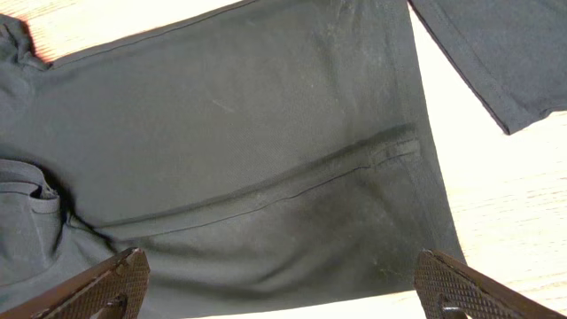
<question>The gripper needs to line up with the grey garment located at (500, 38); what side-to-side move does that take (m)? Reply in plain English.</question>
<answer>The lateral move that lines the hand up with the grey garment located at (500, 38) is 0.187 m right.</answer>
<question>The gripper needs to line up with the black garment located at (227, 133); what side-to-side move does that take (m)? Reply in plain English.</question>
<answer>The lateral move that lines the hand up with the black garment located at (227, 133) is 0.055 m left.</answer>
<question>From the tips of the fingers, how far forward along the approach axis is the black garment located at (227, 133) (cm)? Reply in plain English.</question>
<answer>The fingertips would come level with the black garment located at (227, 133) after a forward move of 20.2 cm.</answer>
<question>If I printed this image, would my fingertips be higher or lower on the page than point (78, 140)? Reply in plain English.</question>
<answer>The fingertips are lower in the image.</answer>
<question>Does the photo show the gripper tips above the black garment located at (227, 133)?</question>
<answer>No.</answer>
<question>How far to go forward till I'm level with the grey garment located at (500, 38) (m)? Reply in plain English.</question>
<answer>The gripper's remaining advance to be level with the grey garment located at (500, 38) is 0.194 m.</answer>
